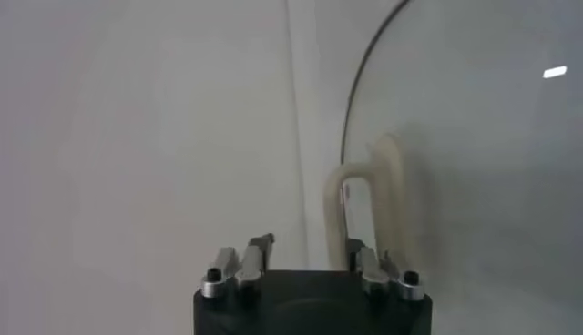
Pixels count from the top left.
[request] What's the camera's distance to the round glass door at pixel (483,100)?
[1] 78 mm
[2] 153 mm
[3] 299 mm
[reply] 2
